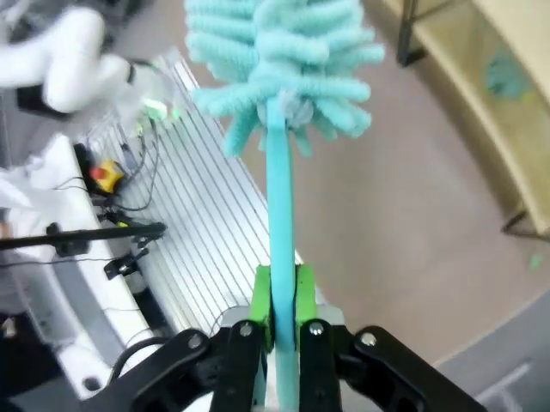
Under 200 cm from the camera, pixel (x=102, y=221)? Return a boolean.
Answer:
true
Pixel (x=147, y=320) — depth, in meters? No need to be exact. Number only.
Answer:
0.84
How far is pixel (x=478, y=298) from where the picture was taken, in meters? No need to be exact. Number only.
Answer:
0.52
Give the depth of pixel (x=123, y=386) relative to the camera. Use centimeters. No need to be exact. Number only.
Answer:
8
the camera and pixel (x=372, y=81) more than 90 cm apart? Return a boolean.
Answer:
false
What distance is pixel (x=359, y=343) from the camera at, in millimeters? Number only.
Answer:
91
